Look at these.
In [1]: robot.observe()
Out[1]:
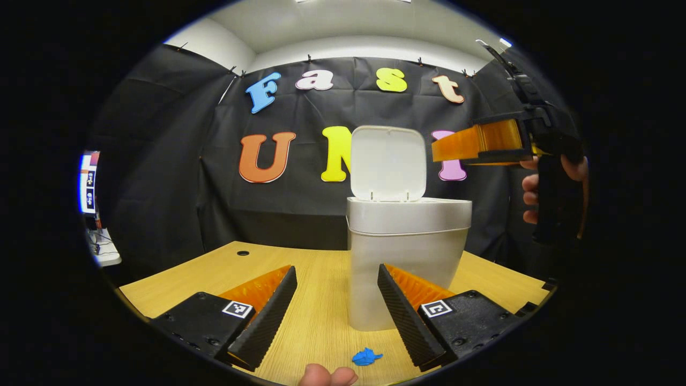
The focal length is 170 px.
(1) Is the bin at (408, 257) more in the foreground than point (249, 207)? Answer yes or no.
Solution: Yes
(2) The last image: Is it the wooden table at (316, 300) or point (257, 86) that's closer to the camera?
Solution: wooden table at (316, 300)
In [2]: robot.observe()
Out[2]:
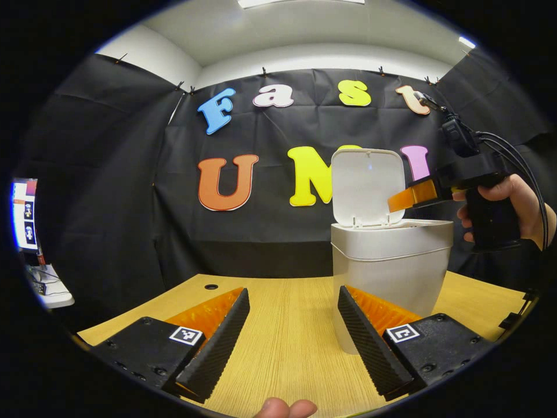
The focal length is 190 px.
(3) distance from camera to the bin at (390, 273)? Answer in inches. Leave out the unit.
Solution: 8.3
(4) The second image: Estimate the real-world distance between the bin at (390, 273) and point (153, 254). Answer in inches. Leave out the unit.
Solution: 39.4
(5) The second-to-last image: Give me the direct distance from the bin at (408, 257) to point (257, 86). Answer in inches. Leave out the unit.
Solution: 49.4
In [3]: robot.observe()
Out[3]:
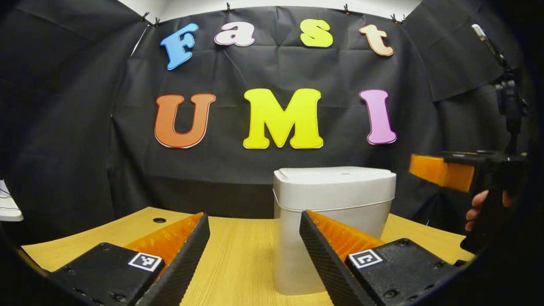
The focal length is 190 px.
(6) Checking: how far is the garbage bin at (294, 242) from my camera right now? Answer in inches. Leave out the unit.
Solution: 10.5
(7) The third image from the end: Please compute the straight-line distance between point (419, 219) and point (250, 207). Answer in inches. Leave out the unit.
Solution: 31.1
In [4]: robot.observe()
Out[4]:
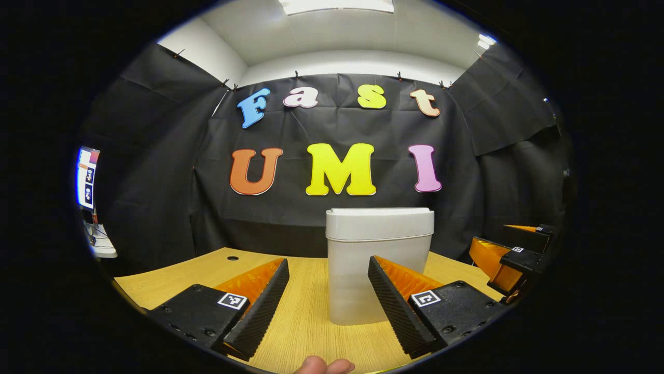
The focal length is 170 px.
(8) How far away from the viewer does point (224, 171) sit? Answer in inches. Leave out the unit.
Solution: 32.5
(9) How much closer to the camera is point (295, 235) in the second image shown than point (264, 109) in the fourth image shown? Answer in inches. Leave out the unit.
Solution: 5.2
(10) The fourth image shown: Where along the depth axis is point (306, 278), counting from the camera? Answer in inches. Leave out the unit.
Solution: 20.2
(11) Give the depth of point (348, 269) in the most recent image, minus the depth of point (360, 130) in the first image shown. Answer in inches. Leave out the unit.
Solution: -5.4
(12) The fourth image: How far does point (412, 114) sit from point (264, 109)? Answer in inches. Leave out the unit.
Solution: 37.3
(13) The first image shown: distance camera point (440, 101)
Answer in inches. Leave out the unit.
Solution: 28.3
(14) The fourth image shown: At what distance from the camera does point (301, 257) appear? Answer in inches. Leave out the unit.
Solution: 29.4
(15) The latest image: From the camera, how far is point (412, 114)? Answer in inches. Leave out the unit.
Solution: 33.3
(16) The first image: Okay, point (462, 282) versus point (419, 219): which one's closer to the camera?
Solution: point (419, 219)
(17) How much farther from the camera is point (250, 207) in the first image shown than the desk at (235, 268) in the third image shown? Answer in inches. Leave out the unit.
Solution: 14.9
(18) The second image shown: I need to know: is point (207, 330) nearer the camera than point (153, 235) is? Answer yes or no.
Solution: Yes
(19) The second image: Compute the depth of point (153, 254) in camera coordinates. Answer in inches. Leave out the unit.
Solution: 30.6
